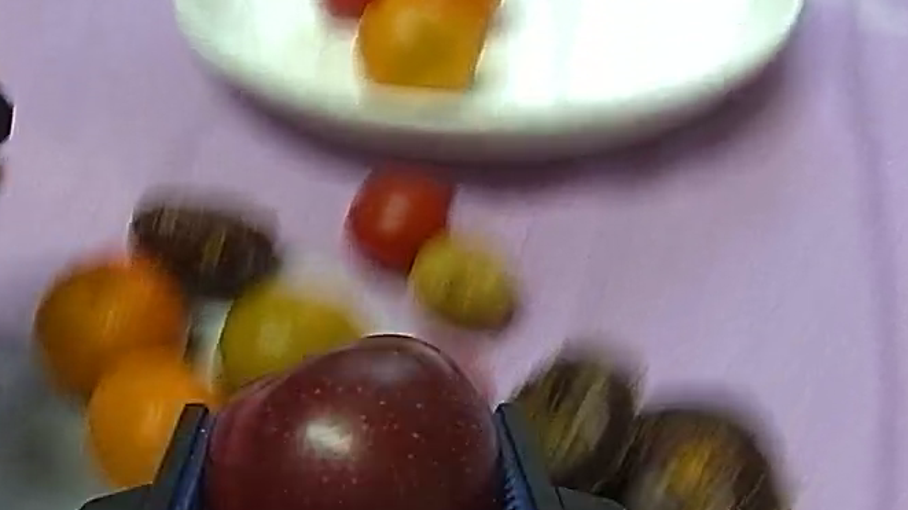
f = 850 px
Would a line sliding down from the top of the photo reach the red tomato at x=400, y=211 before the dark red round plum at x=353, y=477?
yes
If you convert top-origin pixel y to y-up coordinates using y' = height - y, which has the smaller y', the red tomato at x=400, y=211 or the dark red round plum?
the dark red round plum
